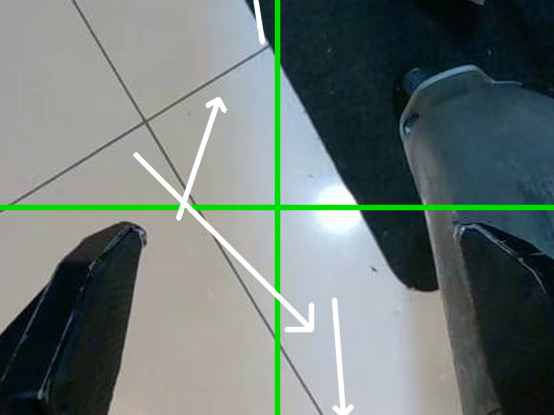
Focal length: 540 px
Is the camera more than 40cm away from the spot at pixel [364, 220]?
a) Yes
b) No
a)
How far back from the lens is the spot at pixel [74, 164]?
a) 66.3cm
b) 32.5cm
a)
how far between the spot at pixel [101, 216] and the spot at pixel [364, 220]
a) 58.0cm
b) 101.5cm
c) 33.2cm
c)
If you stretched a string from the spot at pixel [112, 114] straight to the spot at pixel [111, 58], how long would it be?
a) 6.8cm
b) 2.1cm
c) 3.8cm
a)
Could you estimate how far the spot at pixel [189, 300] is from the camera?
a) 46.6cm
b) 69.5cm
b)
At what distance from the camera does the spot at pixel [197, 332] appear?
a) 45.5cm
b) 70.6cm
b)
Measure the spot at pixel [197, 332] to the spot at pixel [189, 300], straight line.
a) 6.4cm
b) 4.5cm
b)
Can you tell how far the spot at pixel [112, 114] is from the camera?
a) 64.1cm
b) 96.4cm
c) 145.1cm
a)
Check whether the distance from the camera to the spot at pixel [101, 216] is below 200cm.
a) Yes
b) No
a)
